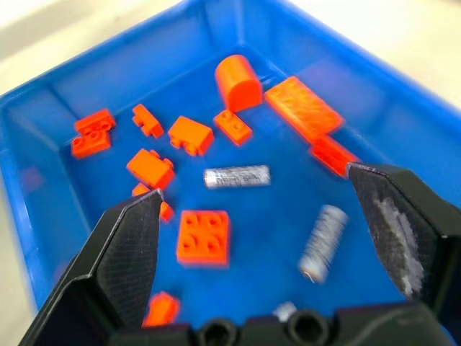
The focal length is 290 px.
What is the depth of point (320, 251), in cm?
17.6
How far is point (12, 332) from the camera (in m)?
0.182
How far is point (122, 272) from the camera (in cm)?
6.8
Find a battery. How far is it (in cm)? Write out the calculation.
Pixel: (252, 176)
Endpoints: (204, 179), (269, 174)
Span in pixels = sqrt((269 - 204)^2 + (179 - 174)^2) = 65 px
Physical span ≈ 4.8 cm
Distance from the camera = focal length * physical span / span in pixels = 290 * 4.8 / 65 = 21.4 cm
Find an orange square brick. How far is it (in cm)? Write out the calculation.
Pixel: (204, 230)
Endpoints: (178, 237), (229, 239)
Span in pixels = sqrt((229 - 178)^2 + (239 - 237)^2) = 51 px
Physical span ≈ 3.3 cm
Distance from the camera = focal length * physical span / span in pixels = 290 * 3.3 / 51 = 18.8 cm
